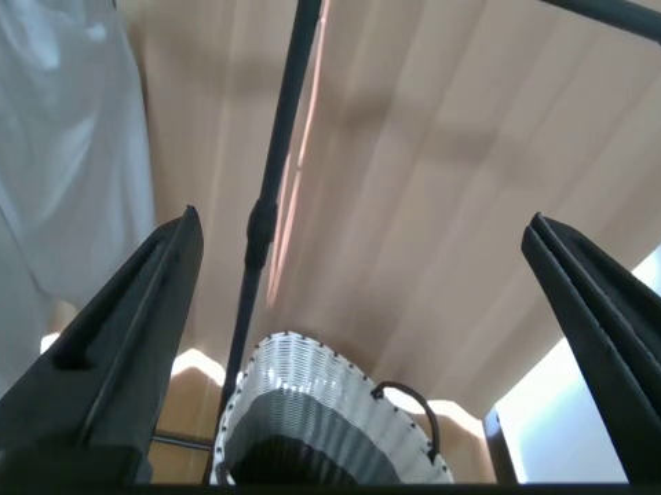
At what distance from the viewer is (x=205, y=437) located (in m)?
1.053

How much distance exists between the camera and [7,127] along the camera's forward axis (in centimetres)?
42.9

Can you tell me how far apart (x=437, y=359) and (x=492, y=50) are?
768 millimetres

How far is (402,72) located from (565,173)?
1.123 feet

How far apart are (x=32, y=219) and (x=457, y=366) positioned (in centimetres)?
101.0

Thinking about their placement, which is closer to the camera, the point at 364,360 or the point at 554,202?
the point at 554,202

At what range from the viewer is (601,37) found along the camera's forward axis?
655mm

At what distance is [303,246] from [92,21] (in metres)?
0.567

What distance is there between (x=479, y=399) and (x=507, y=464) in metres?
0.179

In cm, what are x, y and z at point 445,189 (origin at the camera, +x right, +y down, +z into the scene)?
(21.7, -10.9, 84.7)

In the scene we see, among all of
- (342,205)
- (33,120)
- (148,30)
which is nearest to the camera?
(33,120)

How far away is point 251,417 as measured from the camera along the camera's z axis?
862 mm

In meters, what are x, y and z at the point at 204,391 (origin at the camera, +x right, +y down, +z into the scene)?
(-0.314, 0.361, 1.126)

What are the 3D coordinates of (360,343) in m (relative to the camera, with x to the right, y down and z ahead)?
(0.077, 0.248, 1.161)

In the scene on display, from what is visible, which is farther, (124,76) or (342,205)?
(342,205)

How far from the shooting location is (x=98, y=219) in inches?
24.76

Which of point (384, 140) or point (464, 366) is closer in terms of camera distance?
point (384, 140)

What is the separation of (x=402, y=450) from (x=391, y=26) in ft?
2.208

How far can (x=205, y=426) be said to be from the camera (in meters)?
1.070

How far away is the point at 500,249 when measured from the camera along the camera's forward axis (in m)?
0.914

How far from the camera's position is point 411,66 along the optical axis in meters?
0.700

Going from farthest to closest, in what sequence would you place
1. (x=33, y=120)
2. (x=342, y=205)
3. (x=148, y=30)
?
(x=342, y=205)
(x=148, y=30)
(x=33, y=120)

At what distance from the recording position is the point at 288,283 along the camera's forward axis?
1.042 metres
